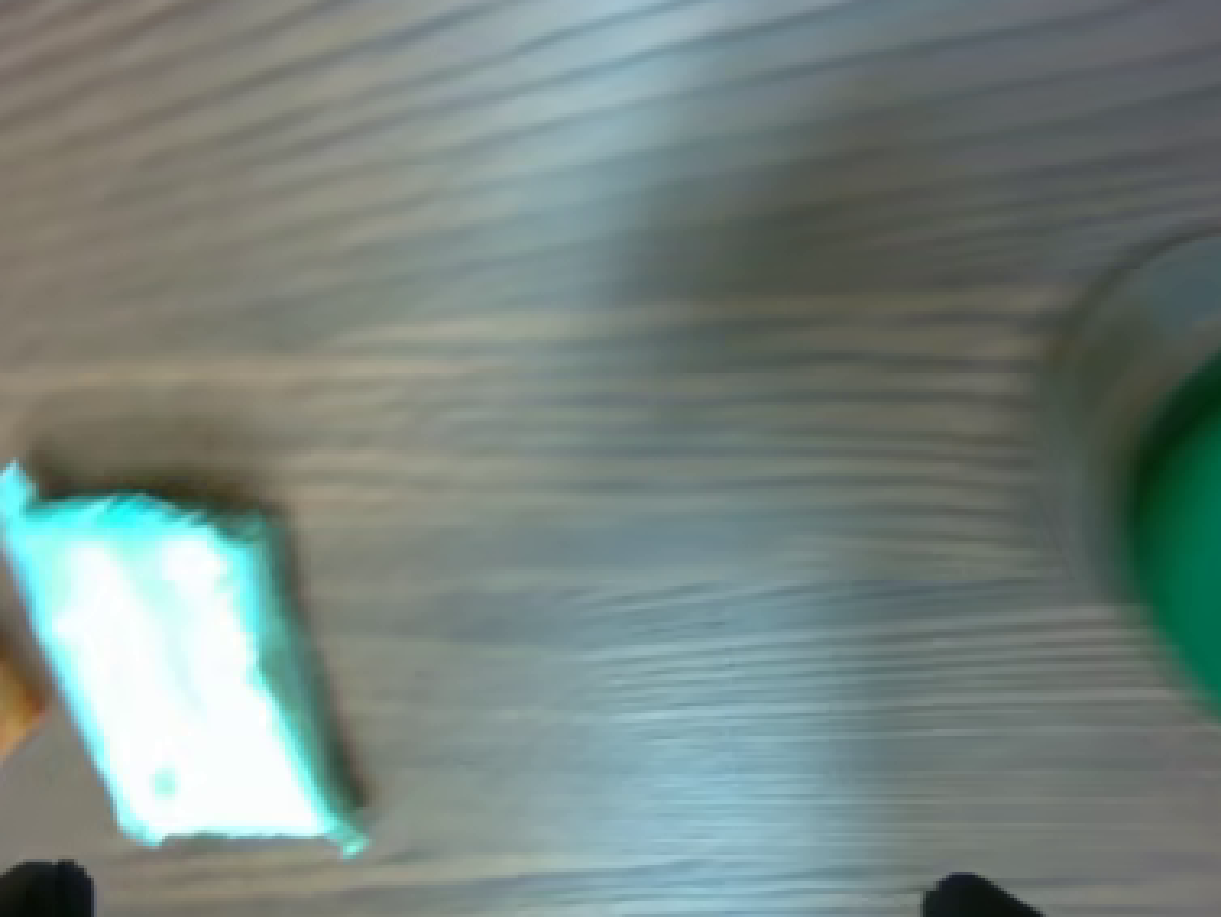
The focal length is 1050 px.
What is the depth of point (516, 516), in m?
0.270
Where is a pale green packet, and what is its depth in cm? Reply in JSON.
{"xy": [153, 578], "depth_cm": 26.9}
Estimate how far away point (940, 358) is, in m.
0.229
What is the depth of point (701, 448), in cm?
25.1
